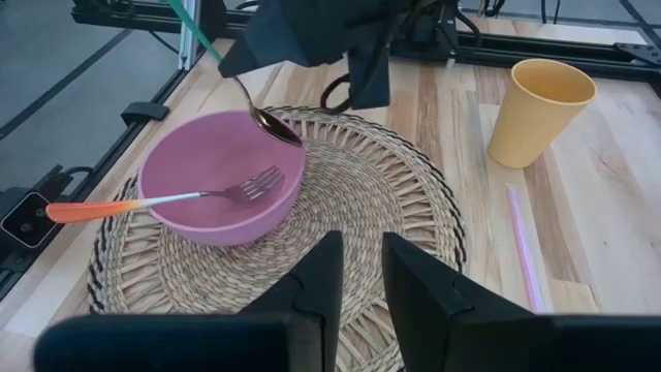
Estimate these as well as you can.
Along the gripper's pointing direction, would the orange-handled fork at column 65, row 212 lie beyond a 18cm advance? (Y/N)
N
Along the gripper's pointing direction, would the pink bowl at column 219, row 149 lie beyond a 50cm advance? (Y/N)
N
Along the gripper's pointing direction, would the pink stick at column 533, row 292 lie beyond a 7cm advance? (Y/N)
Y
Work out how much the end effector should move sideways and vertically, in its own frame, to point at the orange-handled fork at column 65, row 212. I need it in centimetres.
left 17.8cm and down 3.2cm
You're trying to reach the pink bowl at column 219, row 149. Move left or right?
left
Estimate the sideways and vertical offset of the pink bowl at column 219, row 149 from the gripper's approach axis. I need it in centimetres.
left 12.8cm and down 3.0cm
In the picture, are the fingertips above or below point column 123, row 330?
above
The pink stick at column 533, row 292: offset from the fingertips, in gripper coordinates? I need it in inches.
right 6.9in, down 5.6in and forward 6.2in
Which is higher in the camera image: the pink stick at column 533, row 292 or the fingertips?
the fingertips
